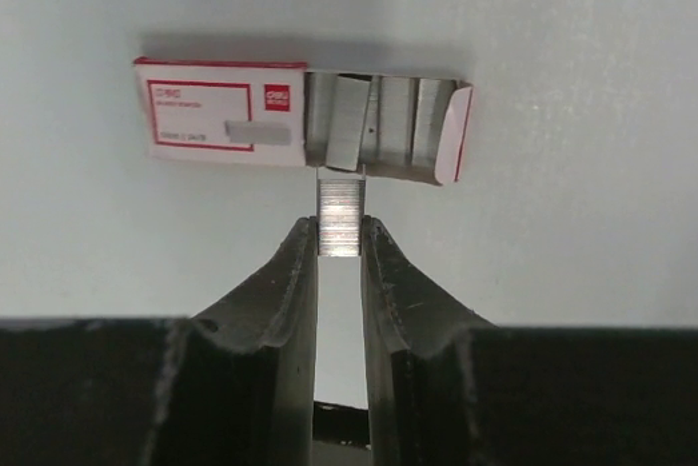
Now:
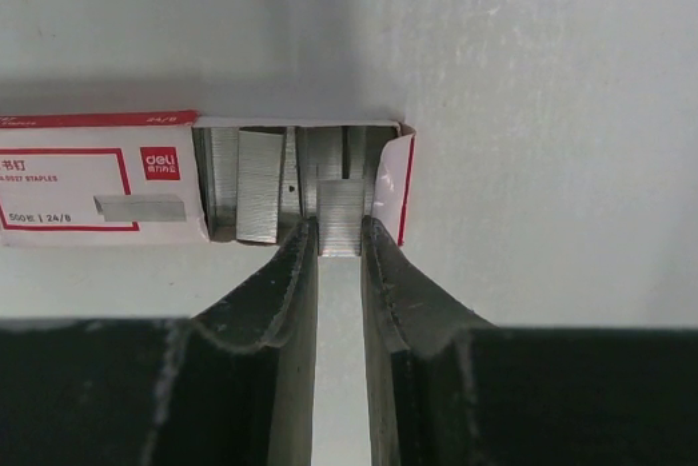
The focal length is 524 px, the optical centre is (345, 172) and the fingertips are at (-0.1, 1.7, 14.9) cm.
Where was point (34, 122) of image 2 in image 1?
[190, 61]
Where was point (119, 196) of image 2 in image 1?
[243, 122]
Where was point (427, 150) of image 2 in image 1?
[479, 104]
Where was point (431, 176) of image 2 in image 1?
[482, 127]
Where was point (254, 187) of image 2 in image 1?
[343, 123]
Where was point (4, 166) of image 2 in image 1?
[165, 93]
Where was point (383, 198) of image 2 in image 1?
[443, 138]
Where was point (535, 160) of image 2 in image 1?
[568, 120]
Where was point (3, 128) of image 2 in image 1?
[169, 65]
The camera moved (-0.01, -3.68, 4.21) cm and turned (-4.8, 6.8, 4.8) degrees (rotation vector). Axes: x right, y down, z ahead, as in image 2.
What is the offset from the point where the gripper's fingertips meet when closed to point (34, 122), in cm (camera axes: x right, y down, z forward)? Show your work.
Same point in image 1: (190, 61)
Lens distortion: small
With the camera's turn undone = (190, 61) rotated by (4.8, -6.8, -4.8) degrees = (104, 25)
Parallax in y = 25 - 122 = -97 px
Pixels from centre = 25 - 172 = -147 px
Depth = (focal length × move down - pixels from centre × move ahead) / parallax = (524 × (-3.68) - (-147) × 4.21) / (-97) = (-1928.32 - (-618.87)) / (-97) = -1309.45 / (-97) = 13.5 cm
Right of the camera = (x - centre x) × depth / focal length = (34 - 345) × 13.5 / 524 = -8.0 cm
Down from the camera = (y - centre y) × depth / focal length = (122 - 172) × 13.5 / 524 = -1.3 cm
Offset = (right, down, depth) - fingertips = (-8.0, -1.3, 13.5) - (-0.1, 1.7, 14.9) = (-7.9, -3.0, -1.4) cm
If I closed now, would that point be between the fingertips? no
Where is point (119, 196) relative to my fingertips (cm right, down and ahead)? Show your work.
Same point in image 1: (243, 122)
Lens distortion: small
With the camera's turn undone = (243, 122) rotated by (4.8, -6.8, -4.8) degrees = (169, 87)
Parallax in y = 87 - 196 = -109 px
Pixels from centre = 87 - 172 = -85 px
Depth = (focal length × move down - pixels from centre × move ahead) / parallax = (524 × (-3.68) - (-85) × 4.21) / (-109) = (-1928.32 - (-357.85)) / (-109) = -1570.47 / (-109) = 14.4 cm
Right of the camera = (x - centre x) × depth / focal length = (119 - 345) × 14.4 / 524 = -6.2 cm
Down from the camera = (y - centre y) × depth / focal length = (196 - 172) × 14.4 / 524 = 0.7 cm
Offset = (right, down, depth) - fingertips = (-6.2, 0.7, 14.4) - (-0.1, 1.7, 14.9) = (-6.1, -1.0, -0.5) cm
If I closed now, would that point be between the fingertips? no
